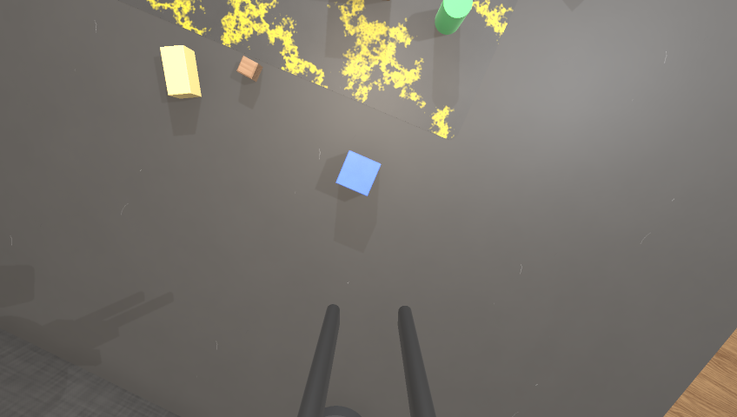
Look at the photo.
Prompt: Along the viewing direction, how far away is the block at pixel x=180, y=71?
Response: That's 0.375 meters.

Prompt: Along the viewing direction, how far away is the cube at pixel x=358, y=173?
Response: That's 0.377 meters.

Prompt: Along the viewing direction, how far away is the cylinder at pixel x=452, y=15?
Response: That's 0.339 meters.

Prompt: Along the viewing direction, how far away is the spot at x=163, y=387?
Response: That's 0.471 meters.

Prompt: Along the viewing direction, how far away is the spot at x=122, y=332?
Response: That's 0.457 meters.

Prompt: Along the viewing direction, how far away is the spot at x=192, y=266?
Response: That's 0.440 meters.

